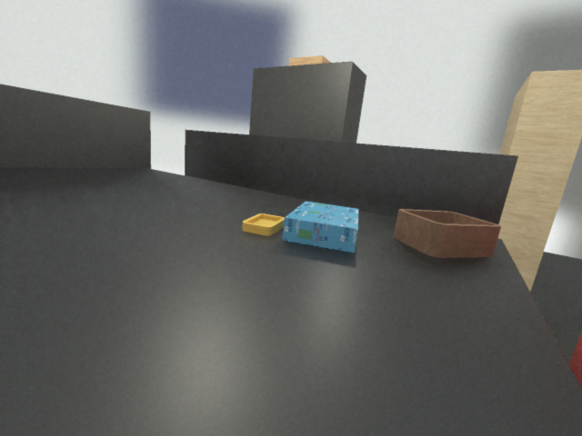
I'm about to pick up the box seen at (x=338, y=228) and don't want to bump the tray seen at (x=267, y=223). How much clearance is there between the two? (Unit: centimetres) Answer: 1.7 centimetres
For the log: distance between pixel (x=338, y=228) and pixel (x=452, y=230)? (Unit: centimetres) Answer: 16.4 centimetres
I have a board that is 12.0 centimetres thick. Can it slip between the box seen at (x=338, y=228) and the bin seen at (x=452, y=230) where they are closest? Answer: no
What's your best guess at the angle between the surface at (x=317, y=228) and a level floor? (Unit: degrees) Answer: 89°
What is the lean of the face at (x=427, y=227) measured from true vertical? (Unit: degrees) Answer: 0°
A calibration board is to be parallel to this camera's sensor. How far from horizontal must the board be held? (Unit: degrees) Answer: 77°
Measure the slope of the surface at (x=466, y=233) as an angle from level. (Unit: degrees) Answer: 90°
